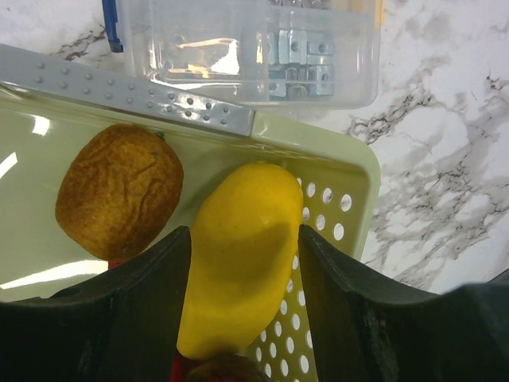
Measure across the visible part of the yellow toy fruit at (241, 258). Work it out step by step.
Real size ≈ 10.4 cm
Endpoints: (231, 350), (253, 163)
Size in the image = √((253 - 231)² + (350 - 163)²) = 188 px
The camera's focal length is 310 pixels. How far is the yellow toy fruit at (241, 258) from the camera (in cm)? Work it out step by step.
Depth = focal length × real size / size in the image = 310 × 10.4 / 188 = 17.1 cm
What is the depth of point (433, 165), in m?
0.262
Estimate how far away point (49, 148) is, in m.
0.165
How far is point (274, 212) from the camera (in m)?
0.156
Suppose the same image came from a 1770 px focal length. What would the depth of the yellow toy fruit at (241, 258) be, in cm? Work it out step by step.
Depth = focal length × real size / size in the image = 1770 × 10.4 / 188 = 97.9 cm
